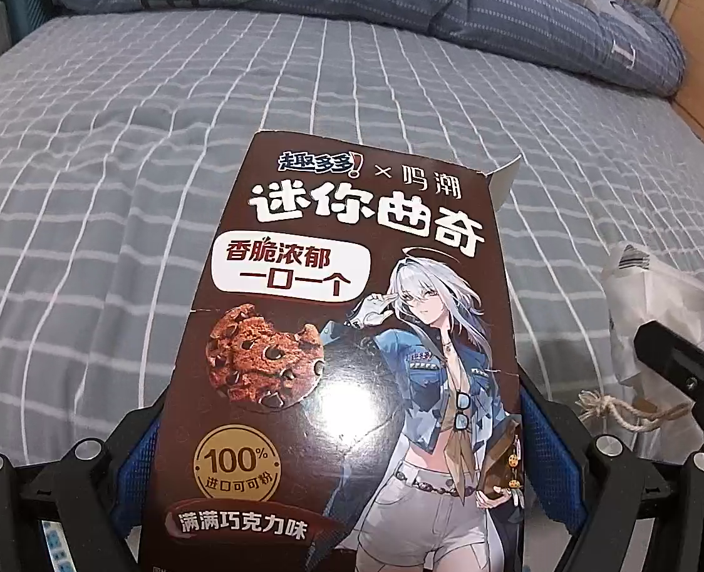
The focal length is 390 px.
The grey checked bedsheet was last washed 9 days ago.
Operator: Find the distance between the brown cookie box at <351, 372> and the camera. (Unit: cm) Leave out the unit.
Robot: 8.9
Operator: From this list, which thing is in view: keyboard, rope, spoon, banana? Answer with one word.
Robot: Rope
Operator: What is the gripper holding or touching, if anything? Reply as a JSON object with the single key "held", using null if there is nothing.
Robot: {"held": "brown cookie box"}
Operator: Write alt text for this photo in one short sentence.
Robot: A robot gripper holds a brown box of mini chocolate cookies above a grey checked bedsheet.
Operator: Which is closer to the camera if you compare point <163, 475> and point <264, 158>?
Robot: point <163, 475>
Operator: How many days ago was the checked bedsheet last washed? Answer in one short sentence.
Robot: The bedsheet was last washed 9 days ago.
